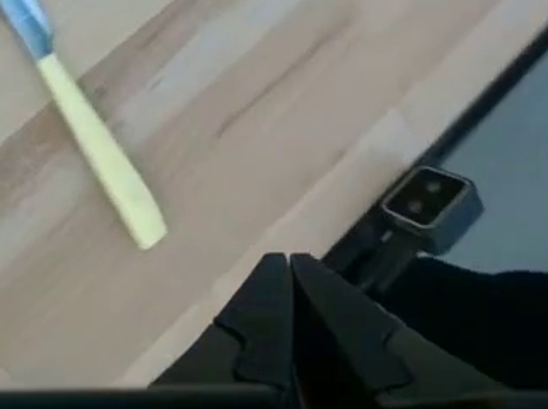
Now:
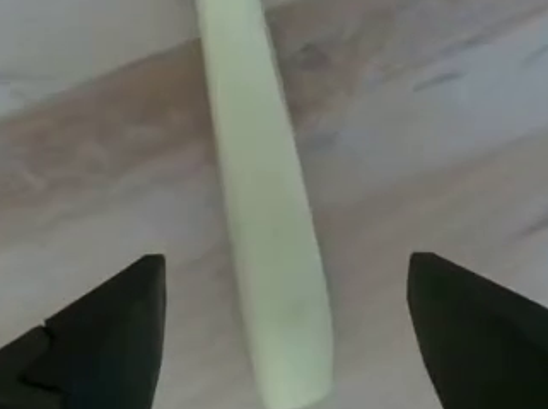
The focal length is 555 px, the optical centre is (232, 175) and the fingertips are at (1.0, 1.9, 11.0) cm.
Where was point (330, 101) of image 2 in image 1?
[115, 108]
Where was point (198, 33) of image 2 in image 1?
[52, 98]
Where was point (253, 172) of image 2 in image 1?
[95, 144]
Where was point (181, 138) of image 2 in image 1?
[60, 143]
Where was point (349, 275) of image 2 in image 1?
[154, 178]
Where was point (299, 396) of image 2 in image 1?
[153, 236]
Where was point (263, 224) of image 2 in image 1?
[107, 163]
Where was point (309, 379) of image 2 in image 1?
[155, 227]
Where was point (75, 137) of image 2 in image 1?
[15, 159]
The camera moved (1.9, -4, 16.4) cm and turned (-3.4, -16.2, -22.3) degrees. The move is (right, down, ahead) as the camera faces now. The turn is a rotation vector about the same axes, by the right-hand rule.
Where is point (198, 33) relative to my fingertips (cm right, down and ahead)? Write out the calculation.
In image 1: (52, 98)
Lens distortion: small
Without the rotation = (52, 98) rotated by (3.4, 16.2, 22.3) degrees = (257, 37)
Disparity in x = 257 - 198 = 59 px
Pixels from centre = 257 - 232 = 25 px
Depth = (focal length × move right - pixels from centre × move ahead) / disparity = (555 × 1.9 - 25 × 16.4) / 59 = (1054.5 - 410) / 59 = 644.5 / 59 = 10.9 cm
Right of the camera = (x - centre x) × depth / focal length = (198 - 232) × 10.9 / 555 = -0.7 cm
Down from the camera = (y - centre y) × depth / focal length = (33 - 175) × 10.9 / 555 = -2.8 cm
From the fingertips = (right, down, depth) - fingertips = (-0.7, -2.8, 10.9) - (1.0, 1.9, 11.0) = (-1.7, -4.7, -0.1) cm
Would closing now pinch that exact spot? no
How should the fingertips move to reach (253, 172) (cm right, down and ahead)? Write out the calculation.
In image 1: (95, 144)
Lens distortion: small
Without the rotation = (95, 144) rotated by (3.4, 16.2, 22.3) degrees = (278, 94)
Disparity in y = 94 - 172 = -78 px
Pixels from centre = 94 - 175 = -81 px
Depth = (focal length × move down - pixels from centre × move ahead) / disparity = (555 × (-4) - (-81) × 16.4) / (-78) = (-2220 - (-1328.4)) / (-78) = -891.6 / (-78) = 11.4 cm
Right of the camera = (x - centre x) × depth / focal length = (253 - 232) × 11.4 / 555 = 0.4 cm
Down from the camera = (y - centre y) × depth / focal length = (172 - 175) × 11.4 / 555 = -0.1 cm
From the fingertips = (right, down, depth) - fingertips = (0.4, -0.1, 11.4) - (1.0, 1.9, 11.0) = (-0.6, -2.0, 0.4) cm
Would closing now pinch that exact spot? maybe
